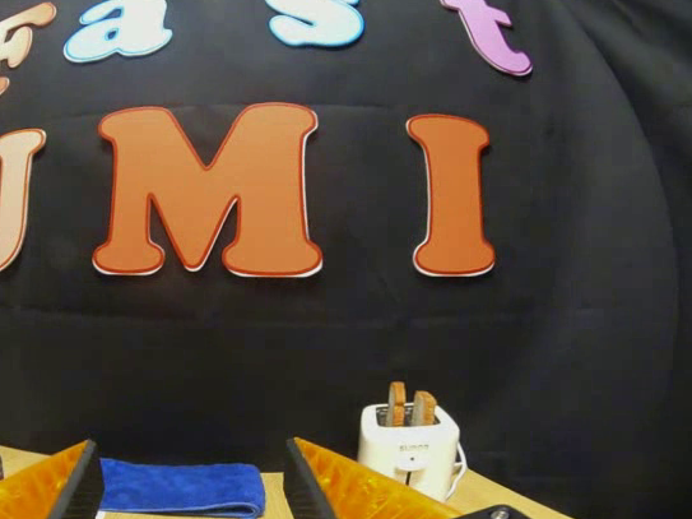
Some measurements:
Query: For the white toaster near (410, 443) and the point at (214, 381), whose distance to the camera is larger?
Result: The point at (214, 381).
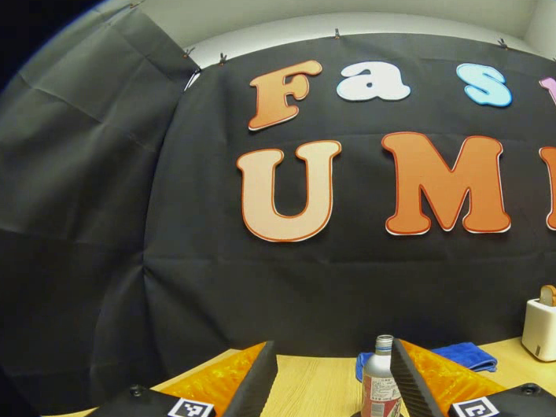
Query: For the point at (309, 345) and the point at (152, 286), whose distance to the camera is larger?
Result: The point at (152, 286).
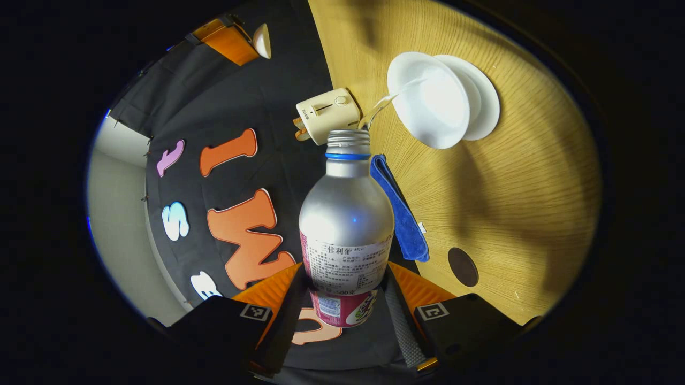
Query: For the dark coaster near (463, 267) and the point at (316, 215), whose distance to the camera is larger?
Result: The dark coaster near (463, 267).
